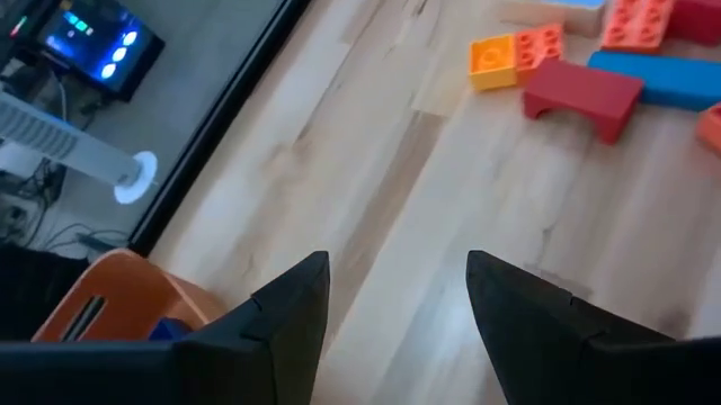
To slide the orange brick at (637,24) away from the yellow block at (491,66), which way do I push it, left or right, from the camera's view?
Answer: Right.
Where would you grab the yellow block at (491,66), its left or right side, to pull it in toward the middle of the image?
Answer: Left.
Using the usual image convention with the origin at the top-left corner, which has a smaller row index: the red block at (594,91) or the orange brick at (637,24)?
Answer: The orange brick.
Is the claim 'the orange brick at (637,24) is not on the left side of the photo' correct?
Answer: Yes.
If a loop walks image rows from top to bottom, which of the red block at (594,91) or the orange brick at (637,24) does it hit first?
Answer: The orange brick.
